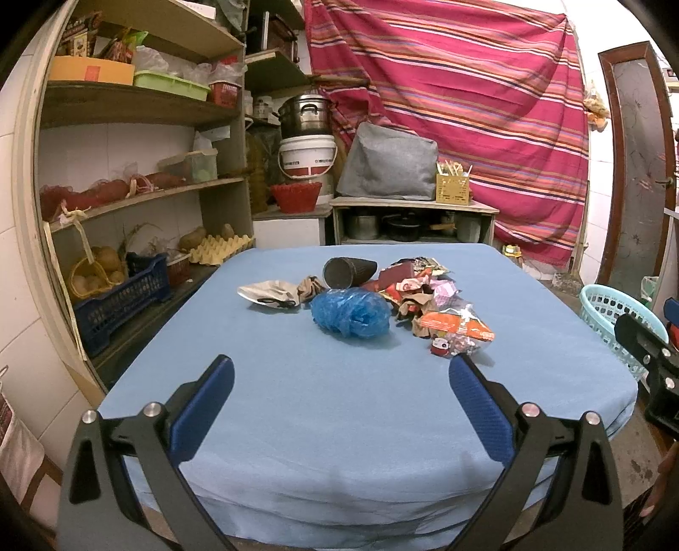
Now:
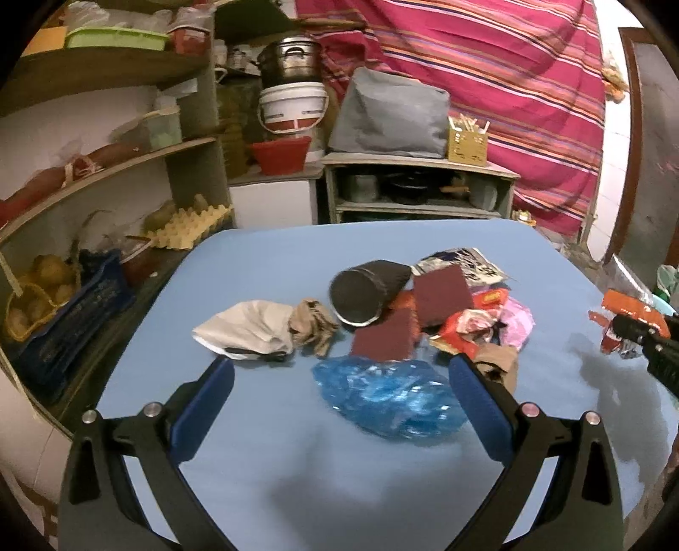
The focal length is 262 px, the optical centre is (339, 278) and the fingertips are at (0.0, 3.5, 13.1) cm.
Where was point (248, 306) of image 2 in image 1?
[273, 282]
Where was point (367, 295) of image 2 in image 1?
[344, 272]
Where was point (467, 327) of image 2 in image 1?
[403, 287]
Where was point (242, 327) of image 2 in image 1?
[269, 289]
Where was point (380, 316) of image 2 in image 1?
[353, 286]
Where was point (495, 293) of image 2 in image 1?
[425, 271]
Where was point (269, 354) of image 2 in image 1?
[285, 301]
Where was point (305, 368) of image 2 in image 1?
[306, 313]
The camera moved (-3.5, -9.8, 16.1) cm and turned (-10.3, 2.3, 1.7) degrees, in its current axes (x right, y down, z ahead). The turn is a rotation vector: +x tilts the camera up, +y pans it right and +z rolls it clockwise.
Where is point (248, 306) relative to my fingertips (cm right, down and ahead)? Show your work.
Match in image 1: (273, 282)
Lens distortion: small
With the camera's turn undone = (273, 282) rotated by (10.3, -2.3, -1.7) degrees = (260, 236)
Parallax in y = 236 - 306 = -70 px
Pixels from centre = 236 - 278 = -42 px
Depth = (focal length * move down - pixels from centre * move ahead) / parallax = (262 * (-9.8) - (-42) * 16.1) / (-70) = (-2567.6 - (-676.2)) / (-70) = -1891.4 / (-70) = 27.0 cm
Right of the camera ≈ -9.9 cm
Down from the camera ≈ 3.1 cm
Offset = (right, down, depth) - fingertips = (-9.9, 3.1, 27.0) - (0.0, 3.5, 13.1) = (-9.9, -0.4, 13.9) cm
Would closing now pinch that exact spot? no
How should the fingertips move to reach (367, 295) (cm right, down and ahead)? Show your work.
Match in image 1: (344, 272)
Lens distortion: small
With the camera's turn undone = (344, 272) rotated by (10.3, -2.3, -1.7) degrees = (333, 224)
Parallax in y = 224 - 295 = -71 px
Pixels from centre = 224 - 278 = -54 px
Depth = (focal length * move down - pixels from centre * move ahead) / parallax = (262 * (-9.8) - (-54) * 16.1) / (-71) = (-2567.6 - (-869.4)) / (-71) = -1698.2 / (-71) = 23.9 cm
Right of the camera = (x - centre x) * depth / focal length = (367 - 339) * 23.9 / 262 = 2.6 cm
Down from the camera = (y - centre y) * depth / focal length = (295 - 278) * 23.9 / 262 = 1.6 cm
Offset = (right, down, depth) - fingertips = (2.6, 1.6, 23.9) - (0.0, 3.5, 13.1) = (2.6, -1.9, 10.8) cm
Would closing now pinch that exact spot? no
